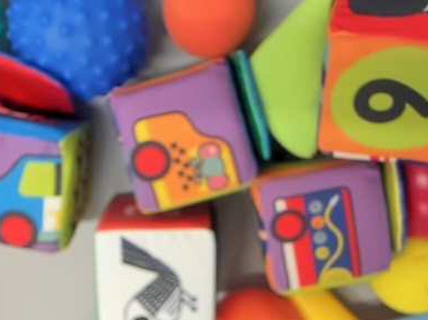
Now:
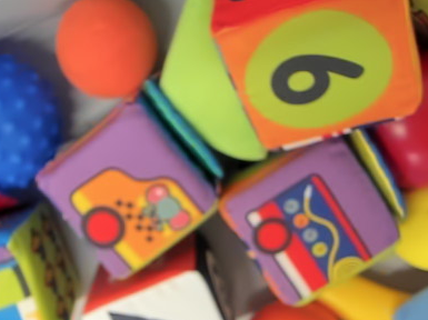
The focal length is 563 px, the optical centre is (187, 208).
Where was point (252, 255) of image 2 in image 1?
[264, 236]
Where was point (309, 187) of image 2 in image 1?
[337, 196]
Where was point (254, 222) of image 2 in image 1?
[278, 208]
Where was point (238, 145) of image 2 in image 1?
[293, 137]
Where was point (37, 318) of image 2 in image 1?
[56, 217]
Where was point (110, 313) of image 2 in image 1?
[122, 239]
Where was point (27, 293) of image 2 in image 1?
[57, 192]
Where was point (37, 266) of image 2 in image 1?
[73, 172]
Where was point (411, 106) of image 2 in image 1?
out of view
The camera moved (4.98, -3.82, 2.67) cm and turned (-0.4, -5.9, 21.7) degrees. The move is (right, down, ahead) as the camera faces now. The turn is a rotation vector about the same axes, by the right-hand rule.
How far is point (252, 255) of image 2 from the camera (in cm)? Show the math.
Same point in image 1: (264, 236)
Lens distortion: small
Without the rotation = (264, 236) rotated by (0.4, 5.9, -21.7) degrees = (327, 191)
Shift in x = 327 - 252 = 75 px
Pixels from centre = 327 - 187 = 140 px
Depth = (focal length * move right - pixels from centre * move ahead) / shift = (563 * 4.98 - 140 * 2.67) / 75 = (2803.74 - 373.8) / 75 = 2429.94 / 75 = 32.4 cm
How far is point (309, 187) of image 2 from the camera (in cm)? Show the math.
Same point in image 1: (337, 196)
Lens distortion: small
Without the rotation = (337, 196) rotated by (0.4, 5.9, -21.7) degrees = (383, 124)
Shift in x = 383 - 309 = 74 px
Pixels from centre = 383 - 187 = 196 px
Depth = (focal length * move right - pixels from centre * move ahead) / shift = (563 * 4.98 - 196 * 2.67) / 74 = (2803.74 - 523.32) / 74 = 2280.42 / 74 = 30.8 cm
